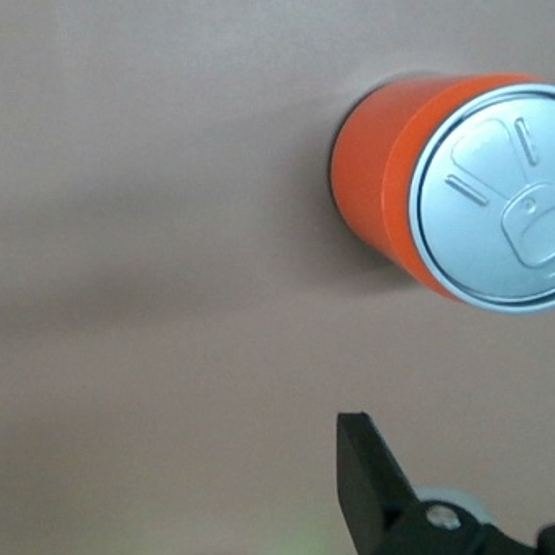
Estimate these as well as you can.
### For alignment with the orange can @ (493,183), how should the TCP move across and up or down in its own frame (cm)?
Right by 22.3 cm; up by 3.4 cm.

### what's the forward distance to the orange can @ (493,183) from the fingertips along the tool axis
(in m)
0.282 m.

